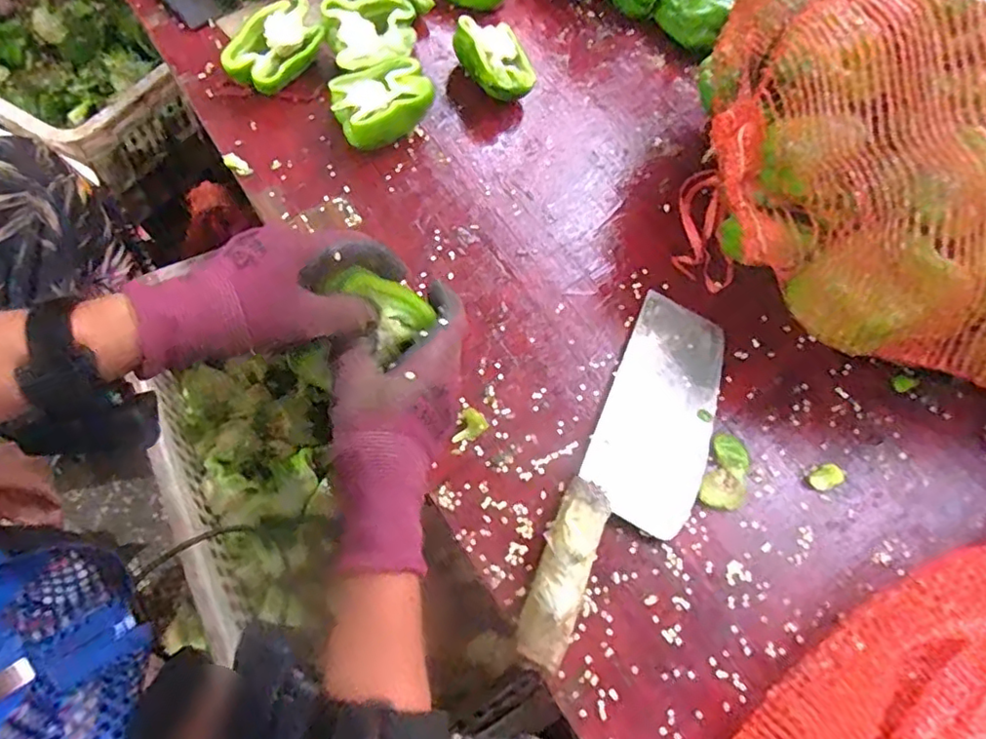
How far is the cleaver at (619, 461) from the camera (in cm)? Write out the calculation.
Endpoints: (701, 316), (552, 675)
True size: about 30.5 cm
Size in the image = sqrt((701 - 552)^2 + (675 - 316)^2) = 389 px
Focal length: about 590 px
Distance from the camera = focal length * true size / size in the image = 590 * 30.5 / 389 = 46.3 cm
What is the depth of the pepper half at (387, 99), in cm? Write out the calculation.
Endpoints: (334, 118), (434, 87)
True size: about 10.8 cm
Size in the image = sqrt((434 - 334)^2 + (118 - 87)^2) = 105 px
Distance from the camera = focal length * true size / size in the image = 590 * 10.8 / 105 = 60.7 cm
